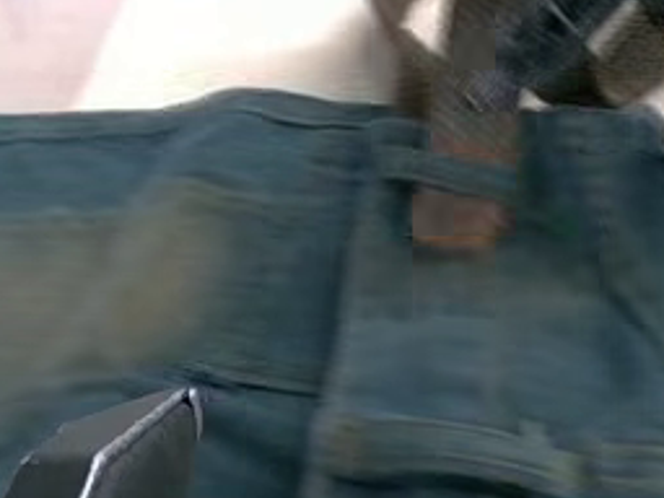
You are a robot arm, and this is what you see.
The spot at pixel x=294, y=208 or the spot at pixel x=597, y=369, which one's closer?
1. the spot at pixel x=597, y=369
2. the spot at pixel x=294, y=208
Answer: 1. the spot at pixel x=597, y=369
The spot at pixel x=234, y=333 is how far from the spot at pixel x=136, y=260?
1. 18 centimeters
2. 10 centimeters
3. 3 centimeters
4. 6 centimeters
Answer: 4. 6 centimeters
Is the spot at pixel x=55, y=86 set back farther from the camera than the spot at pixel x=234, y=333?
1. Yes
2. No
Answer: 1. Yes
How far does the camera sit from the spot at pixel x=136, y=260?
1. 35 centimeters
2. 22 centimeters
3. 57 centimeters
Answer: 1. 35 centimeters
